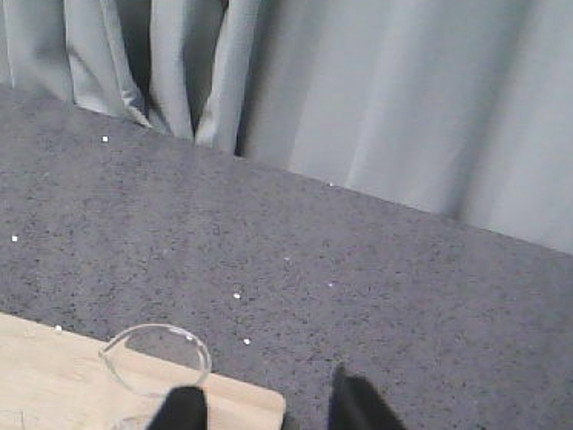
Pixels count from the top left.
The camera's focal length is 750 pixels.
depth from camera for the spot at pixel x=197, y=427
Report lengths in cm. -> 9.9 cm, roughly.
How far is the spot at pixel x=363, y=329 from where the picture was taken (cm)? -> 52.7 cm or so.
Where along the depth axis is the spot at pixel x=303, y=349, counting from the camera (cm)? -> Somewhere near 49.6 cm.
Which is nearer in depth, the spot at pixel x=447, y=398 or the spot at pixel x=318, y=37? -> The spot at pixel x=447, y=398 is closer to the camera.
depth from camera for the spot at pixel x=318, y=123
Report lengths in cm. -> Around 71.1 cm.
Find the distance between the spot at pixel x=395, y=54 and the camera. Report lengths in cm. -> That's 64.0 cm.
Can you estimate how far the spot at pixel x=197, y=427 is from the spot at pixel x=363, y=329 (cm)? -> Estimated: 43.7 cm.
